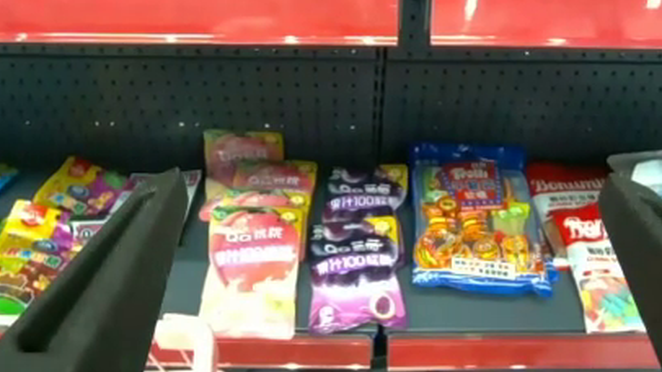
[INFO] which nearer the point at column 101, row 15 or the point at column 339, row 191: point at column 101, row 15
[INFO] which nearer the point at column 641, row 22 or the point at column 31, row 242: point at column 641, row 22
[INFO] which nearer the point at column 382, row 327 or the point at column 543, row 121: point at column 382, row 327
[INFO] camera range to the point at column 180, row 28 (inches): 12.4
